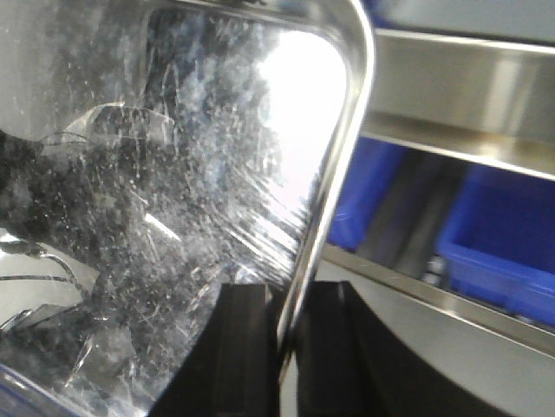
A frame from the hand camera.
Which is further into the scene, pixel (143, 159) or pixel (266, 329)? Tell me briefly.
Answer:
Pixel (143, 159) is further away.
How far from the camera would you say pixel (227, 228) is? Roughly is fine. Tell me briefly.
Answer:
It's 13 centimeters away.
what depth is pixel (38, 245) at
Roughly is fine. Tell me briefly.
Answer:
18 centimeters.
